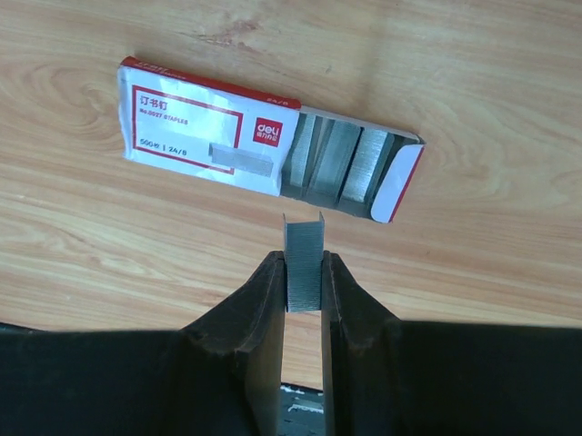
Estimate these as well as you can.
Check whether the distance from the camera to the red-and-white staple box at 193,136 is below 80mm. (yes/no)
no
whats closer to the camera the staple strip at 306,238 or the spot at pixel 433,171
the staple strip at 306,238
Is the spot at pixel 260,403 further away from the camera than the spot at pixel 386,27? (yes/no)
no
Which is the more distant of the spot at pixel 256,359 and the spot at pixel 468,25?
the spot at pixel 468,25
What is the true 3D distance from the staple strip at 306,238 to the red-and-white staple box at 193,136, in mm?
62mm
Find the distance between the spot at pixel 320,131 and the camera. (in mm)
151mm
